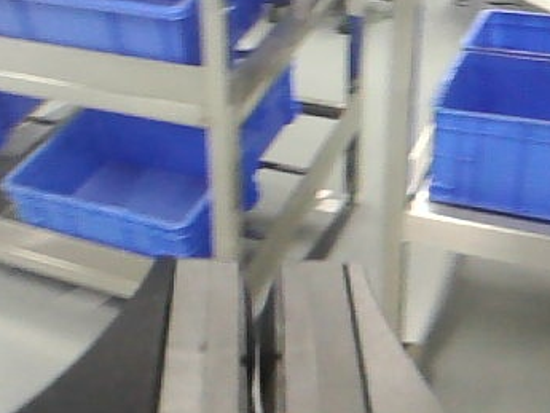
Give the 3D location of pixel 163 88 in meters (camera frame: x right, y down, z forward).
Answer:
(-0.178, -0.187, 1.241)

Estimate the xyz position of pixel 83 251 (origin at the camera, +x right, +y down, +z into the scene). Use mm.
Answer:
(-357, 84, 1466)

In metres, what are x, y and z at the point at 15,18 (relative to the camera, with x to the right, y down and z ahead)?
(-0.434, -0.313, 1.281)

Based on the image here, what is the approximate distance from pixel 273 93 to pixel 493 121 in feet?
2.017

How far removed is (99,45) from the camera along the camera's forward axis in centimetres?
124.5

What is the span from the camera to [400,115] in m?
1.147

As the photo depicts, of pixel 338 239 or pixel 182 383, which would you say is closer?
pixel 182 383

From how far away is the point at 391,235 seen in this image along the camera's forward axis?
1.235m

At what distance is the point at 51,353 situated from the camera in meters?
1.452

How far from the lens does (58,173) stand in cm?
159.1

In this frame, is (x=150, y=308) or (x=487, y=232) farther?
(x=487, y=232)

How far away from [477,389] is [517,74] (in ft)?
1.832

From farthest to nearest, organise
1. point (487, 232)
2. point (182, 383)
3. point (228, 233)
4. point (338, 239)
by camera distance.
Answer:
point (338, 239)
point (228, 233)
point (487, 232)
point (182, 383)

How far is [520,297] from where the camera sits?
65.62 inches

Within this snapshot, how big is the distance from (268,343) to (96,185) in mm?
1632

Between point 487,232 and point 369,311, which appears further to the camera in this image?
point 487,232

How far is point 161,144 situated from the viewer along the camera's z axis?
1689mm

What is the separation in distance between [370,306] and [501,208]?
1.175 m

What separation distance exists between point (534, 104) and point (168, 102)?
0.666m

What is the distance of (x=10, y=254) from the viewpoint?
1545 millimetres

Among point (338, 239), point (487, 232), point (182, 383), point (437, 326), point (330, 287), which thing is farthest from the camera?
point (338, 239)

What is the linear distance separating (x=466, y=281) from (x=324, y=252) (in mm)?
306

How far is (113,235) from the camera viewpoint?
141.7 cm
